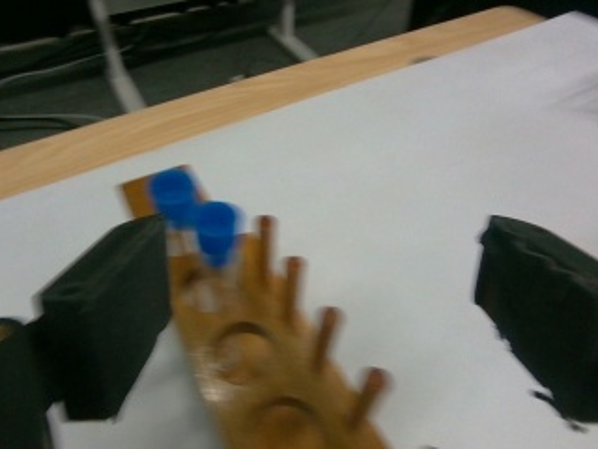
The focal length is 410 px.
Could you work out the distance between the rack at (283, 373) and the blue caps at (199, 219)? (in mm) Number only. 108
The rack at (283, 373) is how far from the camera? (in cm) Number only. 21
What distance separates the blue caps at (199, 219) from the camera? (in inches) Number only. 5
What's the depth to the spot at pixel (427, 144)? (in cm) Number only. 36
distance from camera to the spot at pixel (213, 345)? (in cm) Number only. 21
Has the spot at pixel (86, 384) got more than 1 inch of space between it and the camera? Yep.
